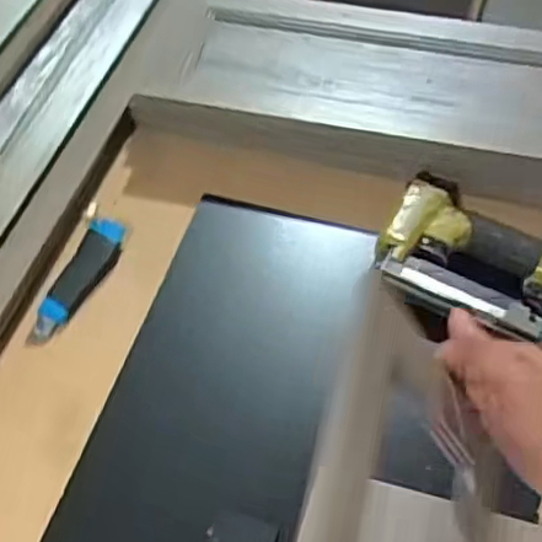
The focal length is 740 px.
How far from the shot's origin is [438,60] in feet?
2.84

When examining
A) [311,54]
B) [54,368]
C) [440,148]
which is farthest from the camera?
[311,54]

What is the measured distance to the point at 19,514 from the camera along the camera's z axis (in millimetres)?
580

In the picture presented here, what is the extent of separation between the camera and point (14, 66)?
849 millimetres

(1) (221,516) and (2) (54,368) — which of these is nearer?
(1) (221,516)

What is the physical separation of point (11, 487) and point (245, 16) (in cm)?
59.5

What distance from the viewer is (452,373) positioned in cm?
50.5

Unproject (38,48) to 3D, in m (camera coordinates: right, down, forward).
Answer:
(-0.262, -0.243, 0.873)

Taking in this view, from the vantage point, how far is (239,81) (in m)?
0.82

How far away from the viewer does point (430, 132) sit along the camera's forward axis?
2.563 feet

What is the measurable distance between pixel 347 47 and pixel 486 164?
0.681 ft

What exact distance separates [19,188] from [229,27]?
0.31 meters

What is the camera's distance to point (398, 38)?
876 millimetres

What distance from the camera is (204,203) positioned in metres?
0.80

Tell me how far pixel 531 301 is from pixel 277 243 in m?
0.25

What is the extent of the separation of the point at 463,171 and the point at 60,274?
1.369 feet

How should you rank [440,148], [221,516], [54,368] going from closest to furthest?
[221,516] < [54,368] < [440,148]

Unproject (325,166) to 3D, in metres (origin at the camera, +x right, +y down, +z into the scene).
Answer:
(0.059, -0.113, 0.872)

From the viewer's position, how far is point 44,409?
2.125 ft

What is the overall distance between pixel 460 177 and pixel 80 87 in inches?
16.72

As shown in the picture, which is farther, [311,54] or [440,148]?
[311,54]

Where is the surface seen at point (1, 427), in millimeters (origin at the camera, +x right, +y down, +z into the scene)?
(-237, 137, 632)
